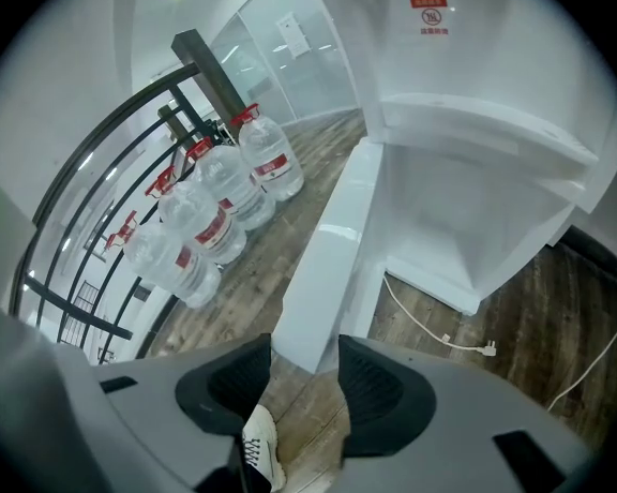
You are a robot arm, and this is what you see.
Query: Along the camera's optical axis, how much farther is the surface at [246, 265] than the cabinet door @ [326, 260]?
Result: 62.8 cm.
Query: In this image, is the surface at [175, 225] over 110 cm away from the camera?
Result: No.
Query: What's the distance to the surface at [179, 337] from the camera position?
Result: 63.3 cm.
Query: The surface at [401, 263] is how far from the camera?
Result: 43.8 cm.
